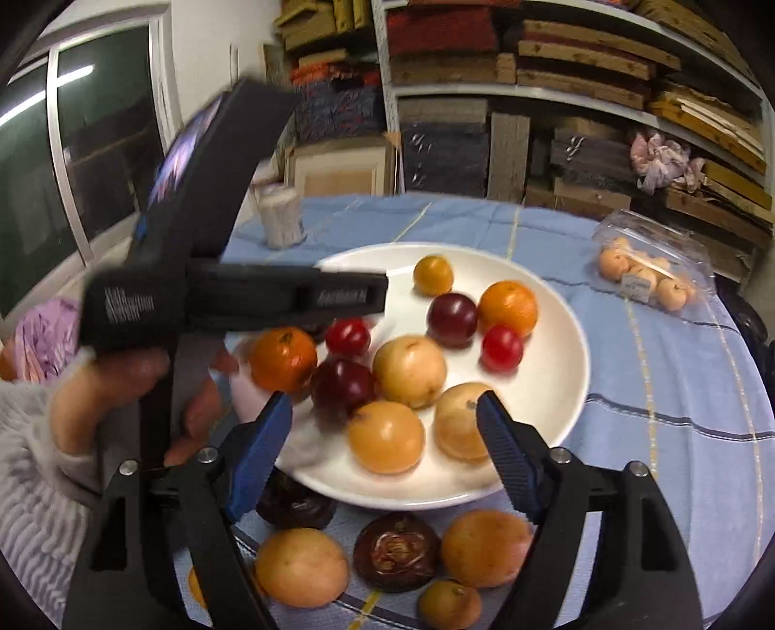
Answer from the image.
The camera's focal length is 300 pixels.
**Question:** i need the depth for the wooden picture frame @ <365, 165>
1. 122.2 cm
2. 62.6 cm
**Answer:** 1

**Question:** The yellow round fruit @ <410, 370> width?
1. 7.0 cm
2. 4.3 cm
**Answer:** 2

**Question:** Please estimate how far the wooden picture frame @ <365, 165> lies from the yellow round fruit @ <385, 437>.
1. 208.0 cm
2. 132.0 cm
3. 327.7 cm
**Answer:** 2

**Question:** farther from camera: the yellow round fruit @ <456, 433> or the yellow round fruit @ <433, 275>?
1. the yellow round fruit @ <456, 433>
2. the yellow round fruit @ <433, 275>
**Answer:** 2

